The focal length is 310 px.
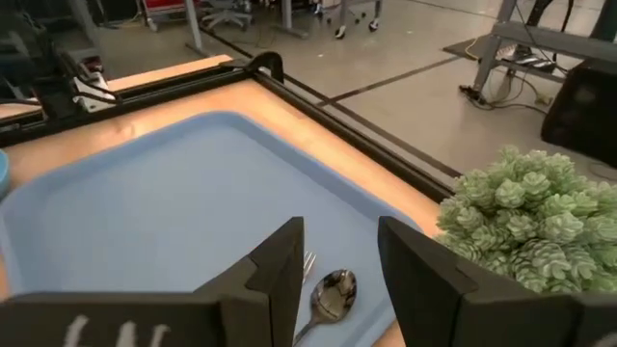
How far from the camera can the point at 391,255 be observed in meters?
0.091

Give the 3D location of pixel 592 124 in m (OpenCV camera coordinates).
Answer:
(1.640, -0.292, 1.791)

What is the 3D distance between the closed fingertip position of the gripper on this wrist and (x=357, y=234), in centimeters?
26.6

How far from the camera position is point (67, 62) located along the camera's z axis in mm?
510

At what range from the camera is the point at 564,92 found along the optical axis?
1832mm

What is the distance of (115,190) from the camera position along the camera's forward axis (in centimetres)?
42.1

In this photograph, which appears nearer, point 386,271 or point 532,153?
point 386,271

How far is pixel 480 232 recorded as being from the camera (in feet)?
0.810

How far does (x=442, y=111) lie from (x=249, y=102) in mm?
2064

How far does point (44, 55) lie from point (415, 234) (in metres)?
0.607

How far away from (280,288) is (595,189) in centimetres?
27.0

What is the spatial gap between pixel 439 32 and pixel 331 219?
4.259m

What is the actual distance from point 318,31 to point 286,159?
390.7 cm

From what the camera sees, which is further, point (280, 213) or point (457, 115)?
point (457, 115)

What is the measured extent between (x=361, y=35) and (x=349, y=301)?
3.995 metres

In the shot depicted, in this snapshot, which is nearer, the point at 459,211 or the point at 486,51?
the point at 459,211

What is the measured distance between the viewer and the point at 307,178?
0.444 m

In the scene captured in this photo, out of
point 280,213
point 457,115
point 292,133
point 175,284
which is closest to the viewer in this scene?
point 175,284

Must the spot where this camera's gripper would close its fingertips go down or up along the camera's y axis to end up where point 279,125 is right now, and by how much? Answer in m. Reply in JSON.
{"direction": "up", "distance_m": 0.107}

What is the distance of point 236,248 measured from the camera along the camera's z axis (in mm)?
349

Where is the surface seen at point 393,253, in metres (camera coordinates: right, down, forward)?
(0.024, 0.023, 0.090)

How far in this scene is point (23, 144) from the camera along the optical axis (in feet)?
1.686

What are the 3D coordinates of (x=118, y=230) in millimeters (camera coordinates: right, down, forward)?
(-227, 66, 365)

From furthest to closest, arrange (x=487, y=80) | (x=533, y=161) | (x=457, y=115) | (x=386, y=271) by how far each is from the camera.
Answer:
(x=487, y=80) > (x=457, y=115) > (x=533, y=161) > (x=386, y=271)

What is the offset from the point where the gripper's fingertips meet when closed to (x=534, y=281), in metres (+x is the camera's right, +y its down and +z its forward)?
(0.146, 0.056, 0.105)

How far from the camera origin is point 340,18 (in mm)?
3918

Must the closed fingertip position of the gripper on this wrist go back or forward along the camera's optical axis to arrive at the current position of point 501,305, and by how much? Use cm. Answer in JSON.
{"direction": "back", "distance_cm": 6.2}
